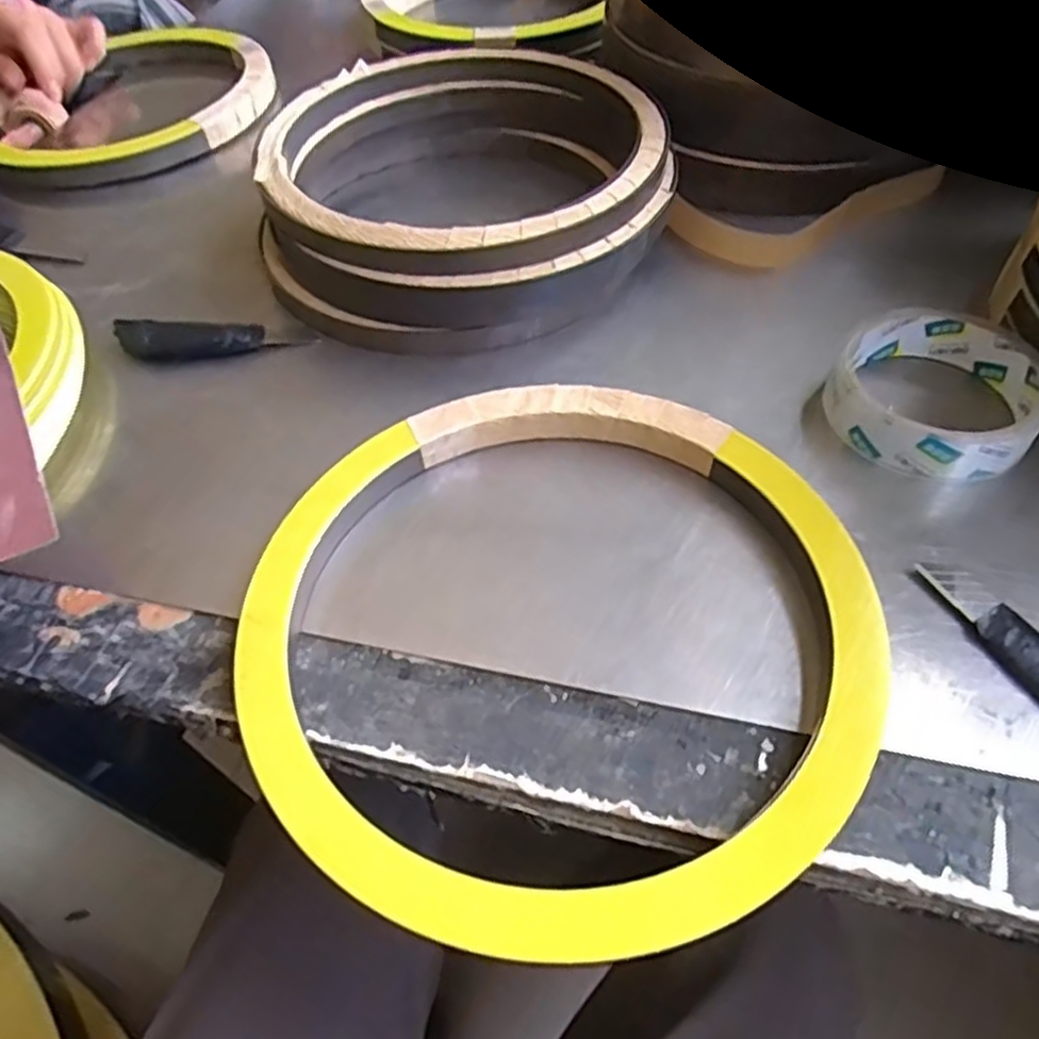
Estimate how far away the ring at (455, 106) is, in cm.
42.4
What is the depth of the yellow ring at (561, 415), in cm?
27.9
